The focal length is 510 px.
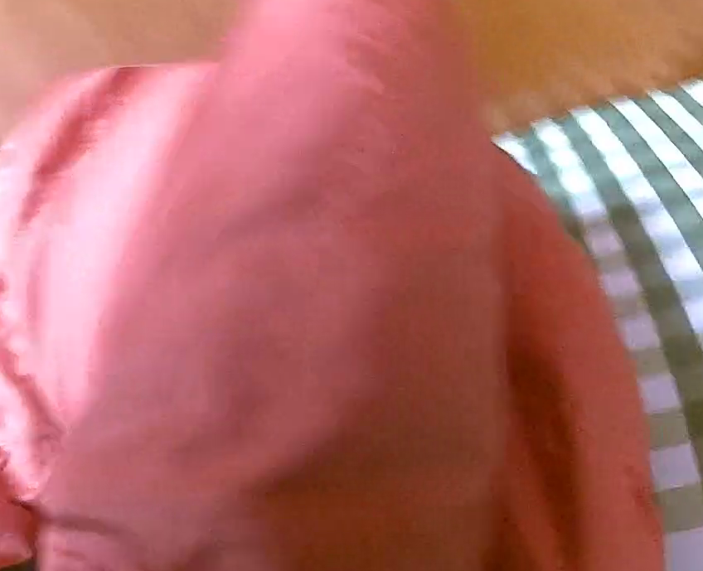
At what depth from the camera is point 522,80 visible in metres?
0.337

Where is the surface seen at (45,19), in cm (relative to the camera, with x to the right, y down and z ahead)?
(-25.5, -25.7, 35.3)

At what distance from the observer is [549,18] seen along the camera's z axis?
30.4cm

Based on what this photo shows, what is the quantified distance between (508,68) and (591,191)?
0.117 m

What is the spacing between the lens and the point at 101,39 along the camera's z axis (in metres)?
0.370

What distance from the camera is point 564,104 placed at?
33.7 centimetres

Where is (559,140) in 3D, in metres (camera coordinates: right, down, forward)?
(0.148, -0.106, 0.329)

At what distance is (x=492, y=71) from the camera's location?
34.0 centimetres

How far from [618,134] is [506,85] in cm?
8.9

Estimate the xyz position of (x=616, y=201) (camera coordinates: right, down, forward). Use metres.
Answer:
(0.151, -0.053, 0.260)

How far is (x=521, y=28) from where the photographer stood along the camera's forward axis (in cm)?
31.4

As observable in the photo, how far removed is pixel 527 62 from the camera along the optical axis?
1.075 ft

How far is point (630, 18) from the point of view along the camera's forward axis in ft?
0.935

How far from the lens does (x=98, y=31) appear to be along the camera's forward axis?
36.4 cm
